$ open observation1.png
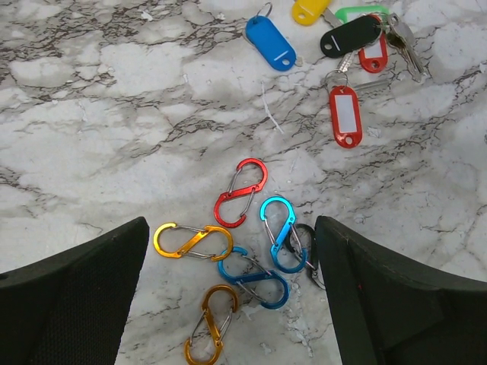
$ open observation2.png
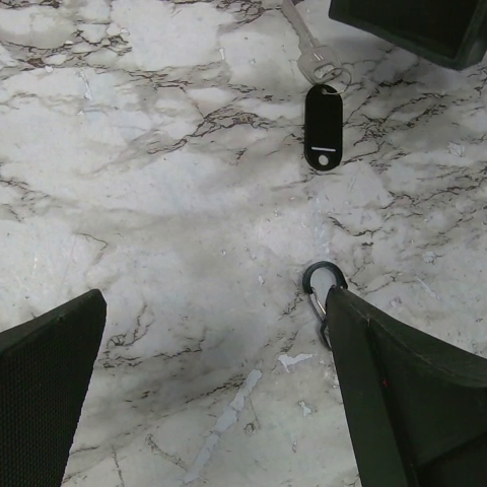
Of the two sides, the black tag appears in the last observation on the right.
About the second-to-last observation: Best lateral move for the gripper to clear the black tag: left.
